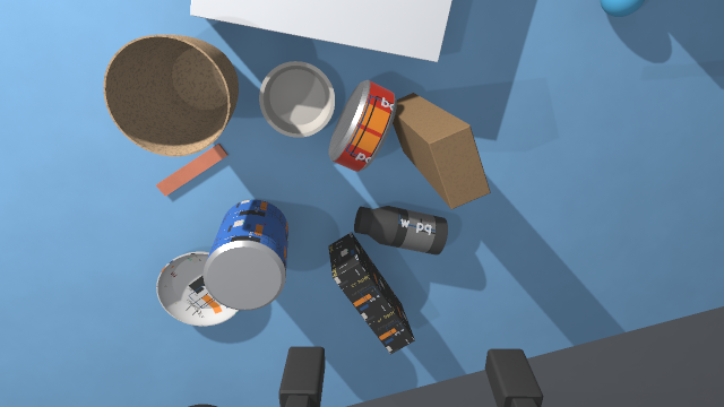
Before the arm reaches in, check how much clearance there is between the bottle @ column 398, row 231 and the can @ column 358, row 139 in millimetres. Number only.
52
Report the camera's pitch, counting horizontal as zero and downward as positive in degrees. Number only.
67
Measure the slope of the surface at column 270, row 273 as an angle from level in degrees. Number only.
0
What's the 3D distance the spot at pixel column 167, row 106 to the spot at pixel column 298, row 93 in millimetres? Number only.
124
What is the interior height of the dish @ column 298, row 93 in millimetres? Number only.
18
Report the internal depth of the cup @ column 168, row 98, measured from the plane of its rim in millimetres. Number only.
129
